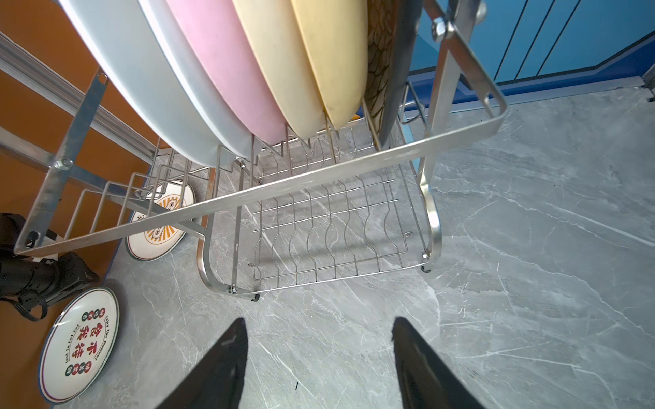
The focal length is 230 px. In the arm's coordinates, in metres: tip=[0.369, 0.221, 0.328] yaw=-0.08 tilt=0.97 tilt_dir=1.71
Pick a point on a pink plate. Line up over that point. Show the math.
Pink plate: at (208, 19)
Where the gripper would land: (376, 324)
Gap right in the picture ≈ -0.017 m
Gap up in the picture ≈ 0.090 m
Picture right, in the arm's axes = (cos(yaw), sin(yaw)) = (cos(-0.08), sin(-0.08)) = (0.997, -0.080)
Picture up, in the arm's axes = (-sin(yaw), cos(yaw)) = (0.080, 0.997)
Move = gap right × picture right + gap up × picture up = -0.017 × (0.997, -0.080) + 0.090 × (0.080, 0.997) = (-0.010, 0.091) m
Target = tip + move = (0.369, 0.221) + (-0.010, 0.091) = (0.359, 0.312) m
Length of the move = √((-0.010)² + 0.091²) = 0.092 m
Lined up already (within 0.02 m)? 0.092 ≥ 0.02, so no
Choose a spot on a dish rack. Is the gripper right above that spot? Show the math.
Dish rack: at (321, 209)
Where the gripper would land: (376, 324)
Gap right in the picture ≈ -0.087 m
Gap up in the picture ≈ 0.198 m
Picture right, in the arm's axes = (cos(yaw), sin(yaw)) = (cos(-0.08), sin(-0.08)) = (0.997, -0.080)
Picture up, in the arm's axes = (-sin(yaw), cos(yaw)) = (0.080, 0.997)
Move = gap right × picture right + gap up × picture up = -0.087 × (0.997, -0.080) + 0.198 × (0.080, 0.997) = (-0.071, 0.204) m
Target = tip + move = (0.369, 0.221) + (-0.071, 0.204) = (0.298, 0.425) m
Length of the move = √((-0.071)² + 0.204²) = 0.216 m
Lined up (within 0.02 m)? 0.216 ≥ 0.02, so no
